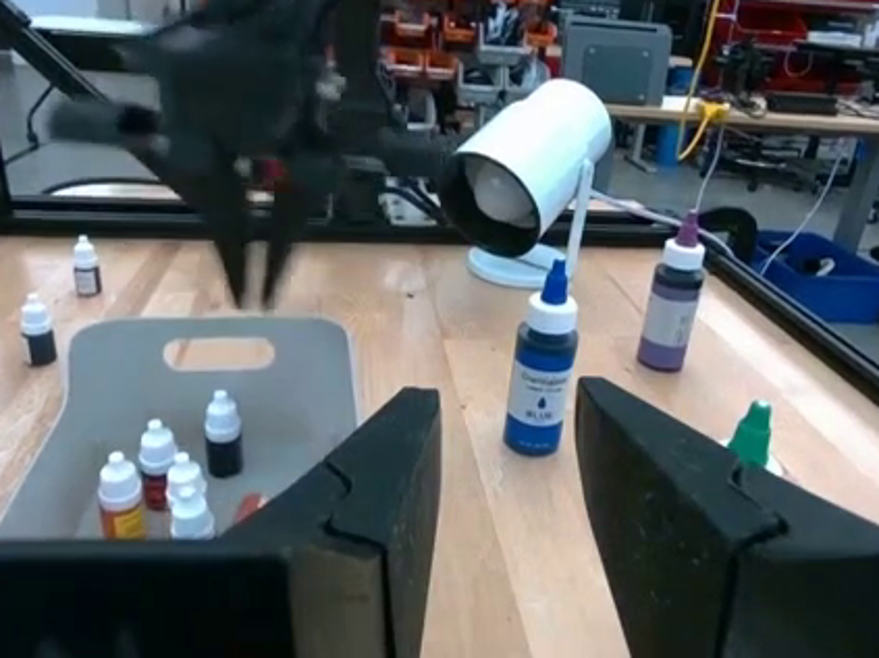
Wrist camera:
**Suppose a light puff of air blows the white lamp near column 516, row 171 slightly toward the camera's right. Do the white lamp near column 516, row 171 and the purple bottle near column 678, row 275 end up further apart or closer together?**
Closer together

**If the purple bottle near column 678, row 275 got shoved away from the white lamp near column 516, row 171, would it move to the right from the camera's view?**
Yes

